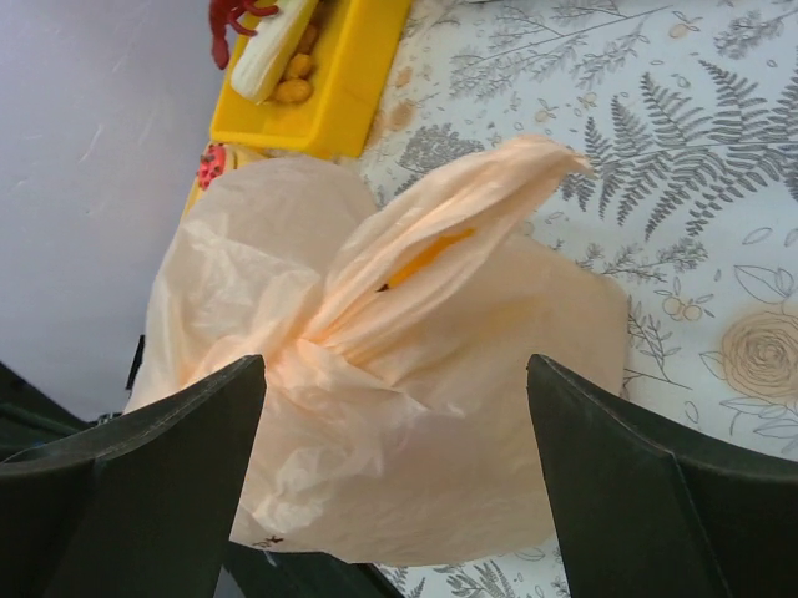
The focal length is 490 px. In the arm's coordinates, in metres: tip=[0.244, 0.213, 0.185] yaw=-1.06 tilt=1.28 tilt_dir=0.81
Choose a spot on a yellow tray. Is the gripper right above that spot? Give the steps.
Yellow tray: at (337, 75)
Spot straight below the gripper: (471, 379)
Error right in the image ≈ -0.171 m
Error up in the image ≈ 0.278 m
Image right, in the arm's axes = (cos(yaw), sin(yaw)) = (cos(-1.06), sin(-1.06)) = (0.489, -0.872)
Image up, in the arm's axes = (-sin(yaw), cos(yaw)) = (0.872, 0.489)
Move = error right × image right + error up × image up = -0.171 × (0.489, -0.872) + 0.278 × (0.872, 0.489) = (0.159, 0.285) m
Target = tip + move = (0.244, 0.213) + (0.159, 0.285) = (0.403, 0.498) m
Length of the move = √(0.159² + 0.285²) = 0.326 m
Lined up (within 0.02 m)? 0.326 ≥ 0.02, so no
